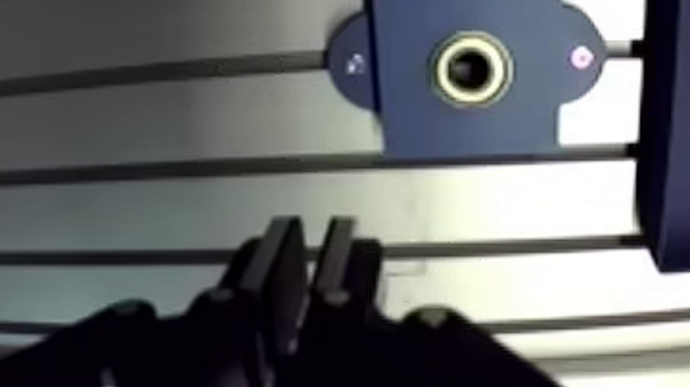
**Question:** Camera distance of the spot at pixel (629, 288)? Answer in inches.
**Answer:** The depth of the spot at pixel (629, 288) is 14.2 in.

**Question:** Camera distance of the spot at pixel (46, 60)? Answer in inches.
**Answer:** The depth of the spot at pixel (46, 60) is 13.2 in.

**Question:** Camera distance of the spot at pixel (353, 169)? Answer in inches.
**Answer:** The depth of the spot at pixel (353, 169) is 13.6 in.

